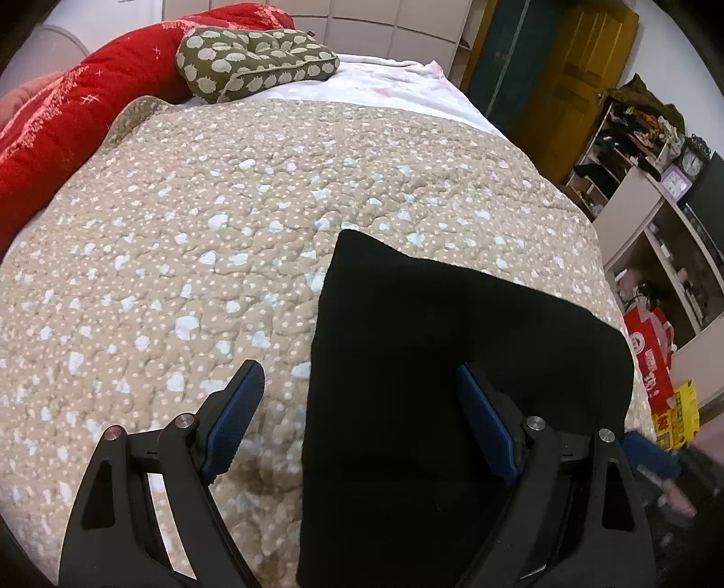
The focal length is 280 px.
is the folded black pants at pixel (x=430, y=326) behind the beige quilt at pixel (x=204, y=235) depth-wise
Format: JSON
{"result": false}

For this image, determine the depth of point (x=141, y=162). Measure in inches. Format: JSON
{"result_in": 10}

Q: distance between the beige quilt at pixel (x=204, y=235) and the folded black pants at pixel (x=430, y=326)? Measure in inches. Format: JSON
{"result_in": 7}

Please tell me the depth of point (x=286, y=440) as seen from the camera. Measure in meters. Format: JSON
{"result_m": 0.12}

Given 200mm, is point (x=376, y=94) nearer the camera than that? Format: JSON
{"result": false}

